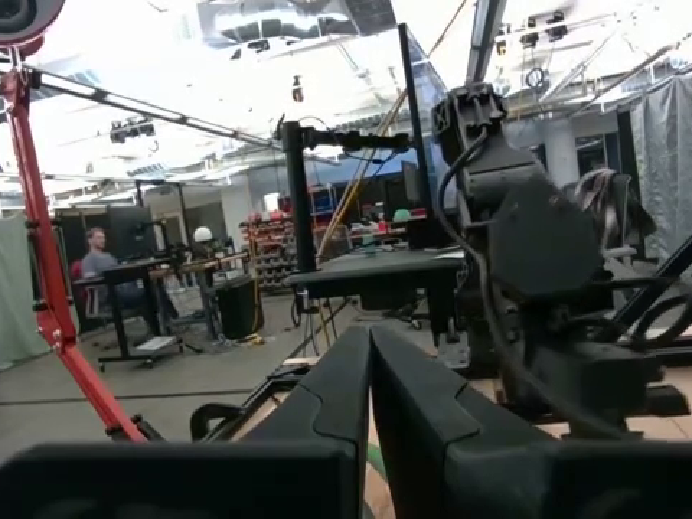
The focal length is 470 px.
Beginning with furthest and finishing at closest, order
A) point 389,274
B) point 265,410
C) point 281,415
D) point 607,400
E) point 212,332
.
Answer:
point 212,332 → point 389,274 → point 265,410 → point 607,400 → point 281,415

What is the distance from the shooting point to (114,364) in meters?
4.182

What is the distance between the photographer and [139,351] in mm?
4065

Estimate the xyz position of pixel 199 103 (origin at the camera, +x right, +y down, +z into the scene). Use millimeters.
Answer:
(-1528, -1630, 4798)

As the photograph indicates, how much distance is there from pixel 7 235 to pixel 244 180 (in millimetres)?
2446

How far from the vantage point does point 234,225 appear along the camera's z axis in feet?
17.480

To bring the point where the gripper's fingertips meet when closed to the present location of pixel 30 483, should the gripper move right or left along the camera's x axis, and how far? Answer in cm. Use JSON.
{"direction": "left", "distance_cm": 3.0}

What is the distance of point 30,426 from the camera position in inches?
120.12

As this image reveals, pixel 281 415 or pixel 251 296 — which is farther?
pixel 251 296

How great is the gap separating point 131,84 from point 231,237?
182.9 centimetres

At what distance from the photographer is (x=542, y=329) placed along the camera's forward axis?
1.036ft

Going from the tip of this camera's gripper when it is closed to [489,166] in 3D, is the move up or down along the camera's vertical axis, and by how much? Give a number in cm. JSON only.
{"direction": "up", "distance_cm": 9.3}

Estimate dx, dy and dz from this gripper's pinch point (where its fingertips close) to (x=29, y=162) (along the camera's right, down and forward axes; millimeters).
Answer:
(-511, -176, 609)

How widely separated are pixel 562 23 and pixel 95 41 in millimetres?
4166

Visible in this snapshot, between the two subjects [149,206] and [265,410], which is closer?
[265,410]

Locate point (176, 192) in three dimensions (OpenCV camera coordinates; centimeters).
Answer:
(-194.0, -76.7, 525.5)

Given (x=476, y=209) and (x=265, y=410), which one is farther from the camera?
(x=265, y=410)

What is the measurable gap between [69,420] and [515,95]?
4.794 meters

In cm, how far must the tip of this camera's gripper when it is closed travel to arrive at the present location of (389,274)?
102.3

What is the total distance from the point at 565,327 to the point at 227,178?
211.88 inches

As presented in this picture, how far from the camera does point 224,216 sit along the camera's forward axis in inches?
210.68

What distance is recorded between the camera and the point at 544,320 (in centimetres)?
31.6

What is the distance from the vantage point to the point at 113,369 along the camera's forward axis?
4.032 metres

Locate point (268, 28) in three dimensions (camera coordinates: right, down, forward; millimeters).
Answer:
(-669, -1996, 3999)

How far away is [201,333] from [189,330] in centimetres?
17.2

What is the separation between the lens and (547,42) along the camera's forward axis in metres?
4.593

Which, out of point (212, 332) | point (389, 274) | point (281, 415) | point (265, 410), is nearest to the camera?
point (281, 415)
